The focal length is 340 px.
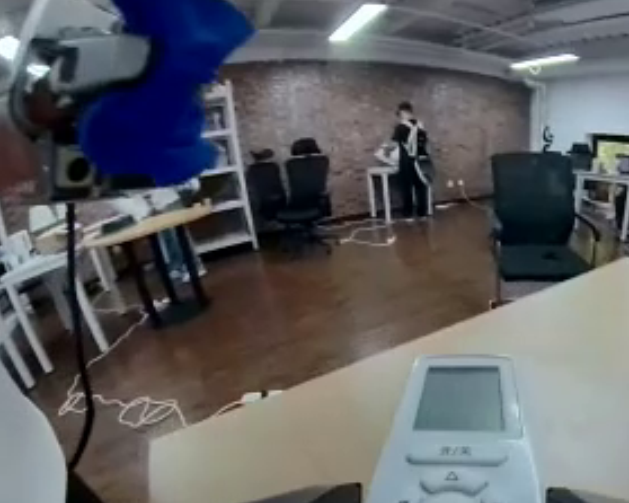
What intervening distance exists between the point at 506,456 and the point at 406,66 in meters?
5.530

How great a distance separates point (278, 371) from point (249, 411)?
1473 mm

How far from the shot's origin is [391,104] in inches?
189.08

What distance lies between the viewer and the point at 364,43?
438.4 centimetres

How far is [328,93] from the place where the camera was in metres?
4.586

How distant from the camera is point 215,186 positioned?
4.257 metres

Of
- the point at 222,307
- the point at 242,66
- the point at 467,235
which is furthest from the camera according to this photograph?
the point at 242,66

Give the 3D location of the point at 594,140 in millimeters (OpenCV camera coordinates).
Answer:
(3867, -1907, 3903)

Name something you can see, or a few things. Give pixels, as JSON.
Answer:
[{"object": "cloth", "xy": [165, 39]}]

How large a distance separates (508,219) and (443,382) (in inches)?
69.98

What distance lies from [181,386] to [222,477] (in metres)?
1.772

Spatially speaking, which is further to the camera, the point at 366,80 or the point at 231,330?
the point at 366,80

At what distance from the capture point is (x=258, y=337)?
2.183 meters

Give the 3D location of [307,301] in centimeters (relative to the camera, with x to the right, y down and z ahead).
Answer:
(-5.6, 35.4, 255.2)

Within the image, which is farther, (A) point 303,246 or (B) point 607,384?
(A) point 303,246

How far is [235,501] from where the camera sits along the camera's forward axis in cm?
24.5

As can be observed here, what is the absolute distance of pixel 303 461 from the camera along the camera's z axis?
27.2 centimetres

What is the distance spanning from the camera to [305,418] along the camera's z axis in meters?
0.328
